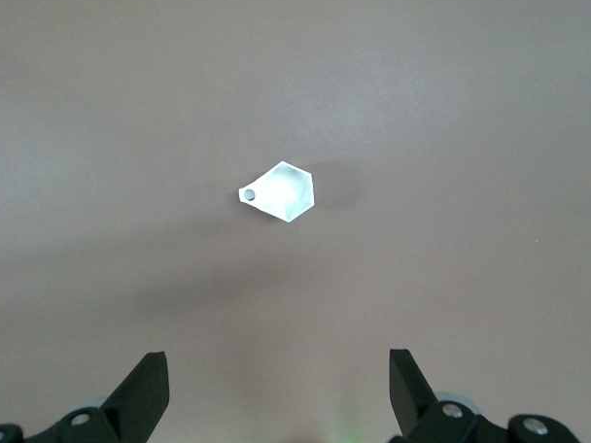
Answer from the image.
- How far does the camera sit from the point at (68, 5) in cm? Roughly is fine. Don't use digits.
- fifty-nine centimetres
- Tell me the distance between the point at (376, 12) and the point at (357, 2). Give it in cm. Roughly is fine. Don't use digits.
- three centimetres
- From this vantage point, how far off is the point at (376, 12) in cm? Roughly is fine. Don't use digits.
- fifty-eight centimetres
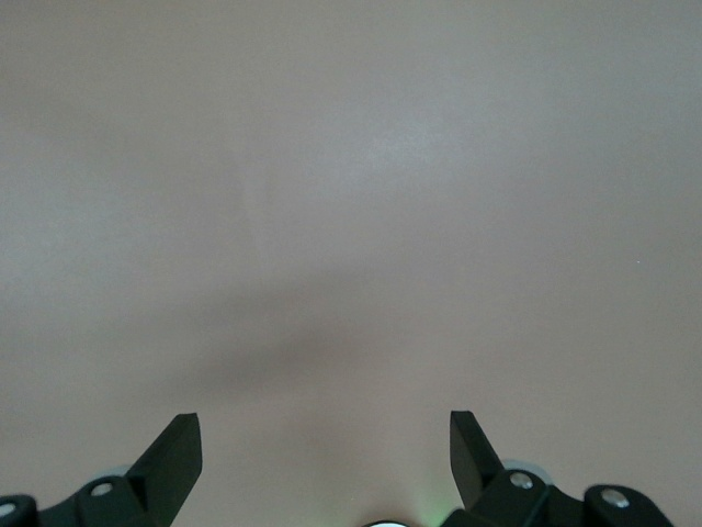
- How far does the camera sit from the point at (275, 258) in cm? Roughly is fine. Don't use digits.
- sixty-five centimetres
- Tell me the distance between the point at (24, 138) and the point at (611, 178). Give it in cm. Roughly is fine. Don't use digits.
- eighty-seven centimetres
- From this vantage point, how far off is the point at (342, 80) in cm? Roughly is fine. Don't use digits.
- sixty-one centimetres
